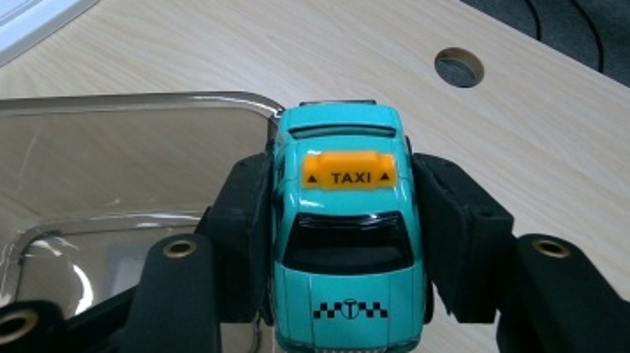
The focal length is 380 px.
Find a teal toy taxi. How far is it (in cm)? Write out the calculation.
Location: (345, 237)
Edges: (273, 230), (417, 230)
Apparent size = 417 - 273 = 144 px
Real size ≈ 3.0 cm
Depth = focal length · real size / apparent size = 380 · 3.0 / 144 = 7.9 cm
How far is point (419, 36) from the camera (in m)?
0.390
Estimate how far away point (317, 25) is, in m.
0.388
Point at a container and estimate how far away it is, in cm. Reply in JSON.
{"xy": [69, 178], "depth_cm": 24.6}
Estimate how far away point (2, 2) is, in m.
0.371
